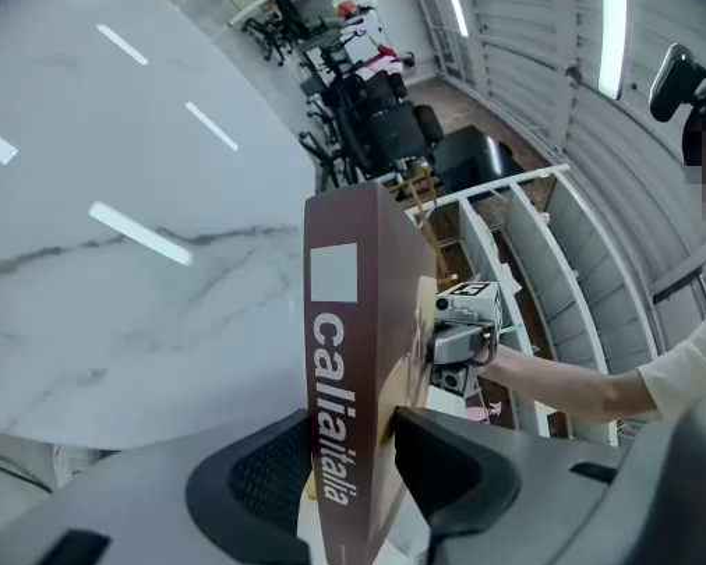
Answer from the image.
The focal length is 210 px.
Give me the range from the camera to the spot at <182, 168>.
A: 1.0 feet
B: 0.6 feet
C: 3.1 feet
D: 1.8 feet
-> B
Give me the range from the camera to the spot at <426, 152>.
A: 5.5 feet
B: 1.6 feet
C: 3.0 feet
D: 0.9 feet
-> A
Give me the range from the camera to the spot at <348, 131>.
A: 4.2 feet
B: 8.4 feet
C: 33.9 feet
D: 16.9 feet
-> A
